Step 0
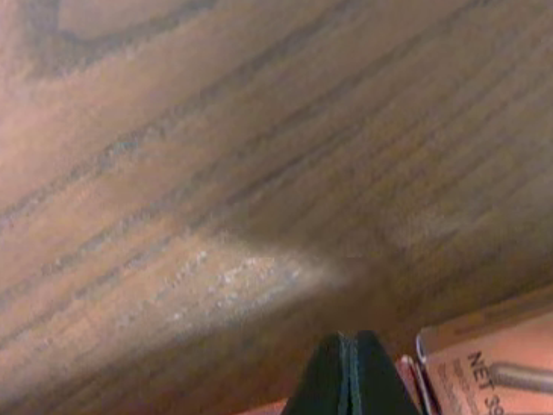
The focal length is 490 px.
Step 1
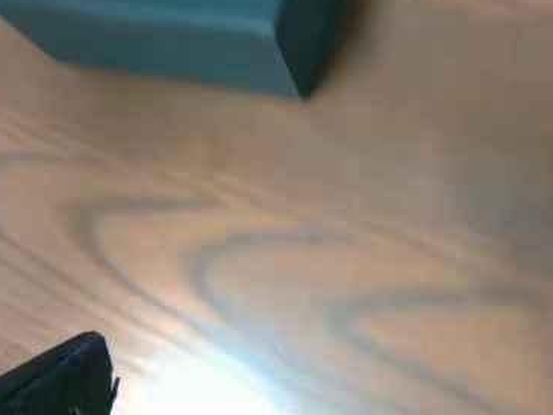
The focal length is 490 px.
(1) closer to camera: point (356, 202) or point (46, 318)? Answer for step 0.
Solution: Point (356, 202).
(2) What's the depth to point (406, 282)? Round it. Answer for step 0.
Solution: ~12 cm.
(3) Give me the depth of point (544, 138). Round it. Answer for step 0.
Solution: ~11 cm.
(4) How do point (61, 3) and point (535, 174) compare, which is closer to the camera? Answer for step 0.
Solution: Point (535, 174).
